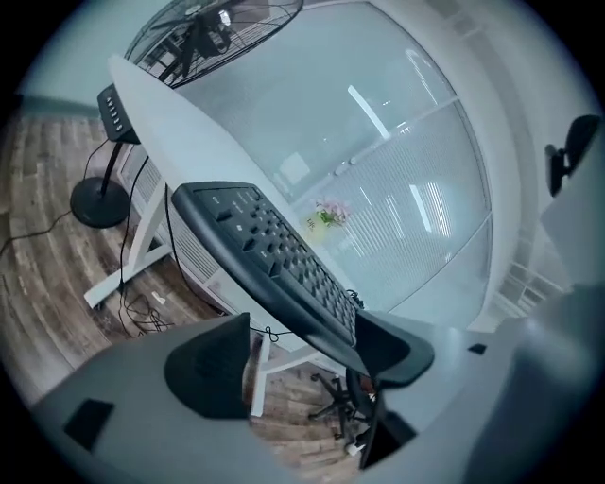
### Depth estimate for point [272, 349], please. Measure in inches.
35.3 inches

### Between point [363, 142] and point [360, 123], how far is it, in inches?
3.9 inches

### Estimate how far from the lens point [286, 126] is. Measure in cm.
54.1 centimetres

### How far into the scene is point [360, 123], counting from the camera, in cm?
54.0 centimetres

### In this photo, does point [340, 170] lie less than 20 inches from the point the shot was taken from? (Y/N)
N

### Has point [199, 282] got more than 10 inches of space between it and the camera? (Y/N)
Y

